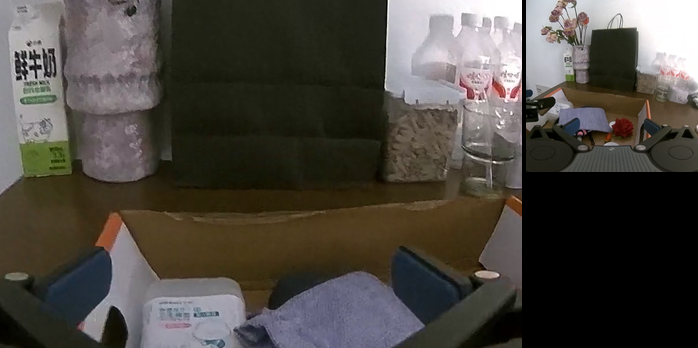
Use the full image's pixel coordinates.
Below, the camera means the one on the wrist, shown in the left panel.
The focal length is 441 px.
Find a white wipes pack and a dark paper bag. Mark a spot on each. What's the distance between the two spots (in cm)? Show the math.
White wipes pack: pixel (193, 321), depth ≈ 24.1 cm
Dark paper bag: pixel (280, 54), depth ≈ 50.2 cm
Gap in the image plane ≈ 21.7 cm
Depth gap = 50.2 - 24.1 = 26.1 cm
Total distance = sqrt(gap in the image plane^2 + depth gap^2) = sqrt(21.7^2 + 26.1^2) = 33.9 cm
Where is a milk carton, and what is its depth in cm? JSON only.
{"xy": [41, 95], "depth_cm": 53.3}
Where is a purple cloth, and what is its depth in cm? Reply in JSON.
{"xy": [339, 321], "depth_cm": 23.5}
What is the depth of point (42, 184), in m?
0.537
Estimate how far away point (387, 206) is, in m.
0.330
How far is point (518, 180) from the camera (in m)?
0.525
